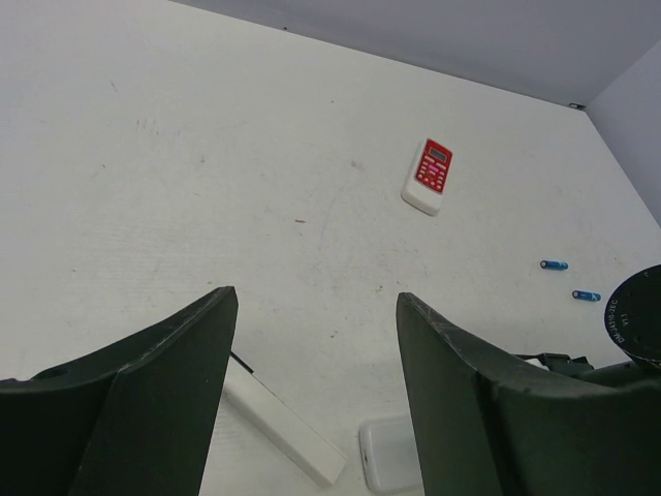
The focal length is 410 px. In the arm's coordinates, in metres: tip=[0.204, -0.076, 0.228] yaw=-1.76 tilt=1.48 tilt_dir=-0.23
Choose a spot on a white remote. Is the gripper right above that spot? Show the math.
White remote: at (428, 175)
Where the gripper would land: (222, 414)
Gap right in the image ≈ 0.216 m
Gap up in the image ≈ 0.313 m
Image right, in the arm's axes = (cos(yaw), sin(yaw)) = (cos(-1.76), sin(-1.76)) = (-0.188, -0.982)
Image up, in the arm's axes = (-sin(yaw), cos(yaw)) = (0.982, -0.188)
Move = gap right * image right + gap up * image up = 0.216 * (-0.188, -0.982) + 0.313 * (0.982, -0.188) = (0.267, -0.271) m
New position = tip + move = (0.204, -0.076) + (0.267, -0.271) = (0.471, -0.347) m
Length of the move = sqrt(0.267^2 + (-0.271)^2) = 0.380 m
Lined up (within 0.02 m)? 0.380 >= 0.02, so no
